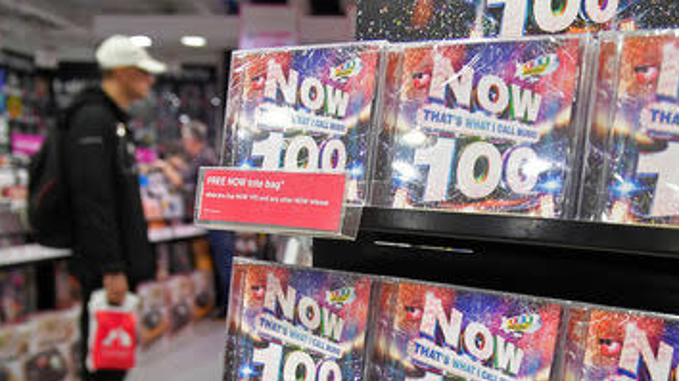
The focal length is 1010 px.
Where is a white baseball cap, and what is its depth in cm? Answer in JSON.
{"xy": [125, 56], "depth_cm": 391.4}
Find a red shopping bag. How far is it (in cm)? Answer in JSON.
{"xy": [112, 334], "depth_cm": 381.6}
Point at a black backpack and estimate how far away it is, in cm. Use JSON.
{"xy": [50, 190], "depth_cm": 380.8}
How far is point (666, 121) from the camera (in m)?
2.076
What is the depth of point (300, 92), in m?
2.312
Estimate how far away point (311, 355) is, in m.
2.341
